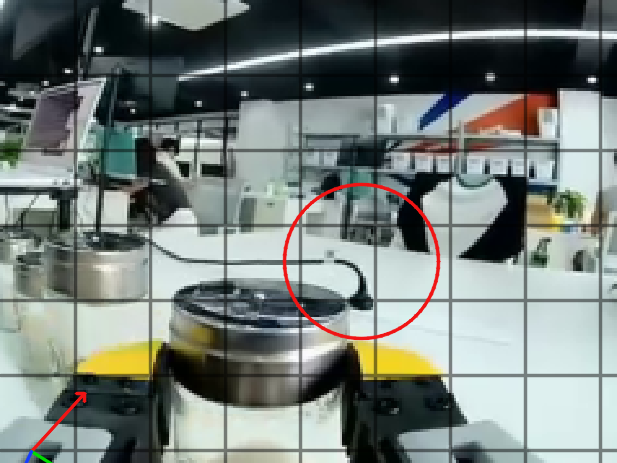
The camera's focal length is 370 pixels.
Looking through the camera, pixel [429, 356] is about 34.0 centimetres away.
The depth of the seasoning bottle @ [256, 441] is 8.8 centimetres.
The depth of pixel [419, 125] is 516.8 centimetres.
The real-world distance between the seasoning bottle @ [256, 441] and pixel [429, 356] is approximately 29.5 centimetres.
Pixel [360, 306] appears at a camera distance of 47.6 centimetres.
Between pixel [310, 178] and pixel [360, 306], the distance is 538.9 centimetres.
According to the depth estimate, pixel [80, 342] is 13.5 centimetres from the camera.
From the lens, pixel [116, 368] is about 8.0 centimetres away.
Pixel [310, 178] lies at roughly 578.4 centimetres from the camera.
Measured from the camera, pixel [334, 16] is 364.5 centimetres away.
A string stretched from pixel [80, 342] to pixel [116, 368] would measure 7.7 centimetres.
